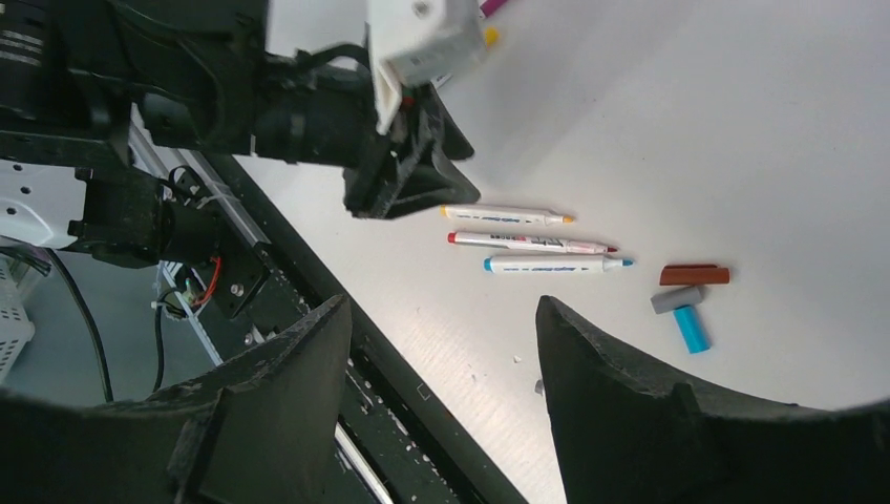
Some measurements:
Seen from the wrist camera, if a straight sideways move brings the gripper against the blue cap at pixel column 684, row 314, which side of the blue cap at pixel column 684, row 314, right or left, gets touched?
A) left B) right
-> A) left
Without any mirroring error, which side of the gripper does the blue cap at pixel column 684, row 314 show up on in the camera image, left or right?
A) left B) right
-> B) right
